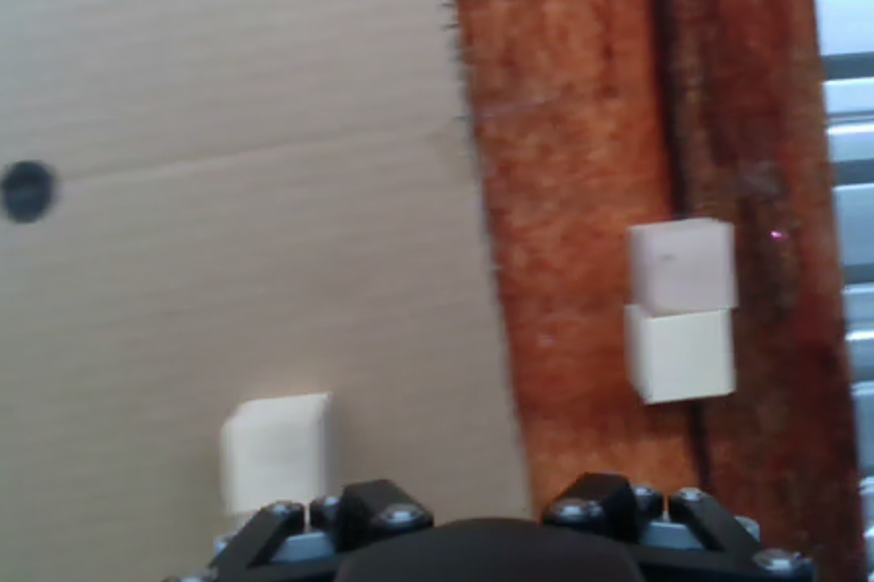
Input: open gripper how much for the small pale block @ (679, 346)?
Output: About 37mm.
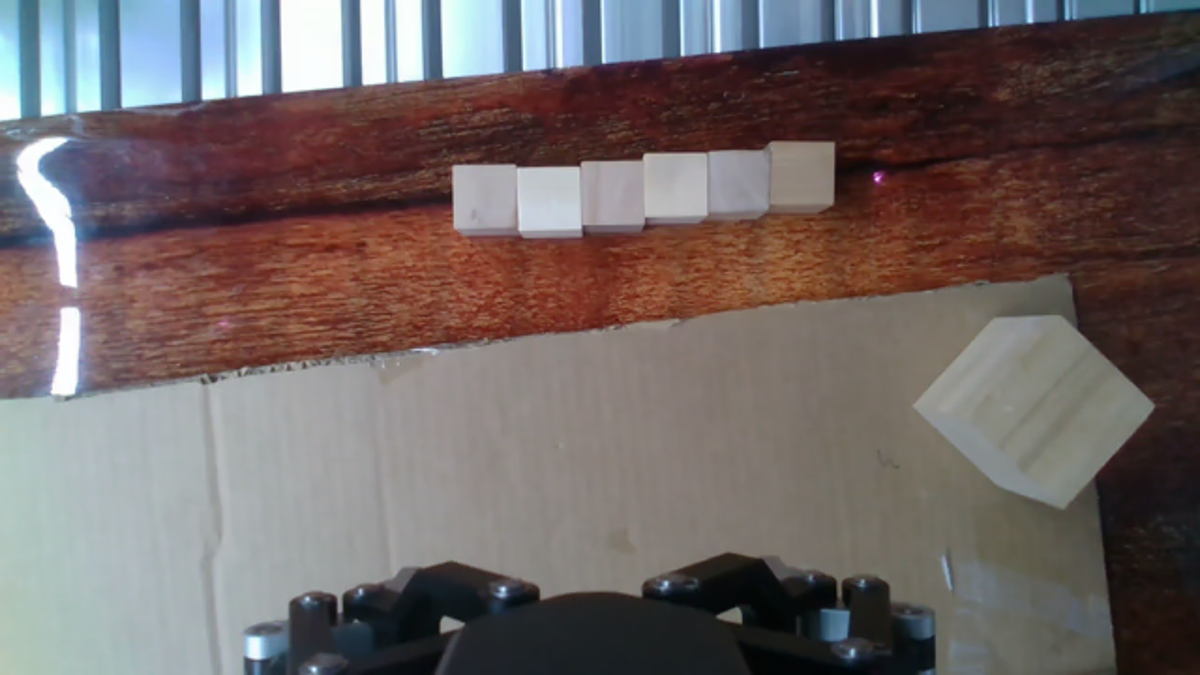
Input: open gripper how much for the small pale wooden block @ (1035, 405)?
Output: About 77mm.
